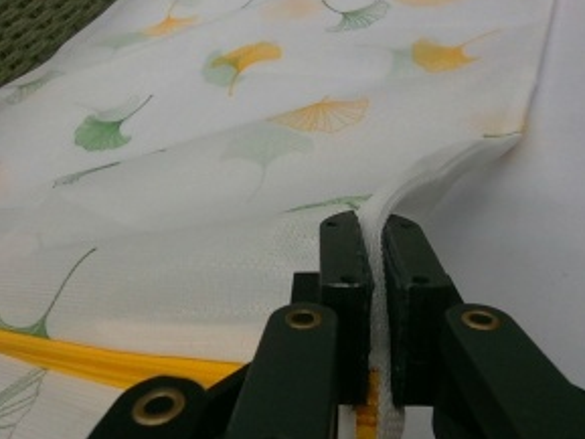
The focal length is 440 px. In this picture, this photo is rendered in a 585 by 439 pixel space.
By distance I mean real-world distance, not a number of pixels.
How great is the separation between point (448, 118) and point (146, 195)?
0.174 metres

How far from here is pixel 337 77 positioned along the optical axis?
284 millimetres

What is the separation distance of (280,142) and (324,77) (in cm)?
6.4

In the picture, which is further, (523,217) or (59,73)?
(59,73)

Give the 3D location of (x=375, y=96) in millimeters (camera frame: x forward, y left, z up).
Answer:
(261, -50, 74)

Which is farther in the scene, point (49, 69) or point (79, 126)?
point (49, 69)

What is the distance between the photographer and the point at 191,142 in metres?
0.279

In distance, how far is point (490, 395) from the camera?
54 mm

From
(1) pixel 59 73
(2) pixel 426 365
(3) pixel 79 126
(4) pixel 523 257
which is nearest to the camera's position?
(2) pixel 426 365

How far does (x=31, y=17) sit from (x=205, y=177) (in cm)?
26.6

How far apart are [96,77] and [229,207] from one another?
0.214 metres

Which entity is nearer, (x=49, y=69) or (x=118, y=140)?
(x=118, y=140)

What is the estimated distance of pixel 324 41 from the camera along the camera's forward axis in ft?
1.040

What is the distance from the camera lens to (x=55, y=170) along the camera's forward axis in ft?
0.977

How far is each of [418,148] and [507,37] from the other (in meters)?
0.112

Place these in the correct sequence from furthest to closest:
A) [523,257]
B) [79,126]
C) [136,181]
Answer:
[79,126] > [136,181] > [523,257]

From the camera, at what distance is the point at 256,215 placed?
0.741ft

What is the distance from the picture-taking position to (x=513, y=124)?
0.723 ft

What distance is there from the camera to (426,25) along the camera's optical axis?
29.8cm

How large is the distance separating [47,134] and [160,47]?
4.52 inches

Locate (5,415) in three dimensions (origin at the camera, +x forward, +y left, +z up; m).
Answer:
(0.185, 0.115, -0.079)

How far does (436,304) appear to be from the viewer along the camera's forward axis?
0.076 meters

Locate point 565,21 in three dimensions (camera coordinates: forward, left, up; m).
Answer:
(0.264, -0.173, 0.126)
